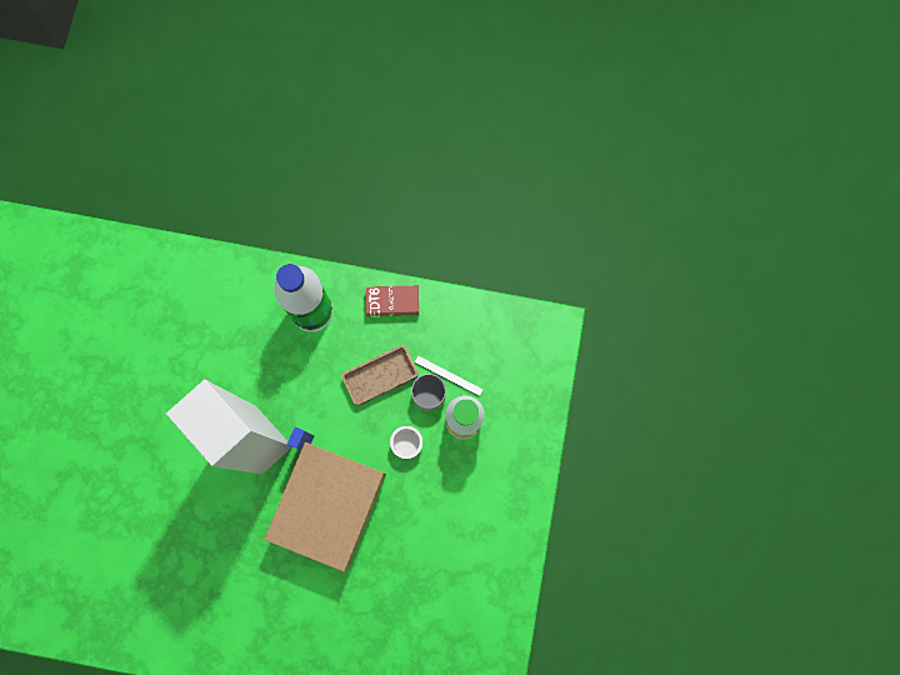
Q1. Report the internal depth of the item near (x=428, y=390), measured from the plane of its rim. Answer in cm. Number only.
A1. 3.4

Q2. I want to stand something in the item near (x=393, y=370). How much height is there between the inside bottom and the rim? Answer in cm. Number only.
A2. 1.3

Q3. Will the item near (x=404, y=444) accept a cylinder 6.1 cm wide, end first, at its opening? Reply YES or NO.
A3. NO.

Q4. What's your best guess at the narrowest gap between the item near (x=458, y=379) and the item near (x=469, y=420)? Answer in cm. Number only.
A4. 1.6

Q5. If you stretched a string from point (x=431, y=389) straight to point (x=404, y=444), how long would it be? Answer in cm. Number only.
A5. 8.0

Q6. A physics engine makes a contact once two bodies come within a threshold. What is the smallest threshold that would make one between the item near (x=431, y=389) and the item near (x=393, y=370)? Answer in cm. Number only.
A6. 0.5

